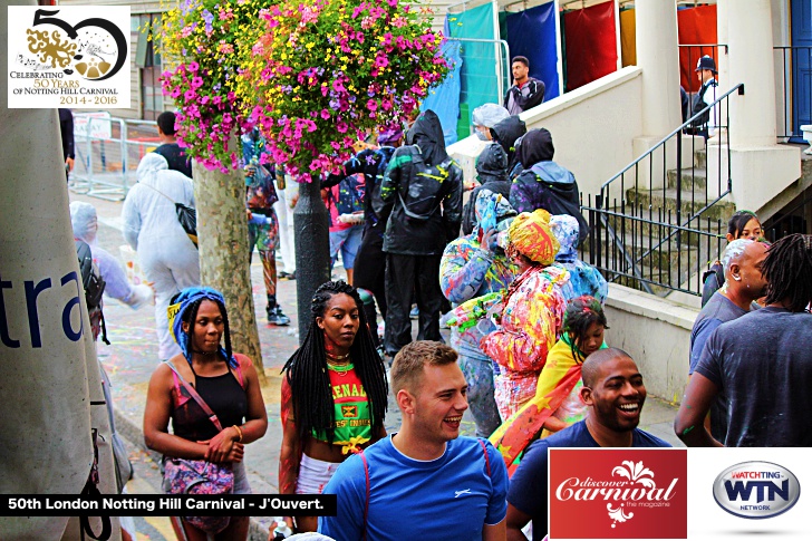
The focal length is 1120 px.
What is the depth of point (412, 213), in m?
9.266
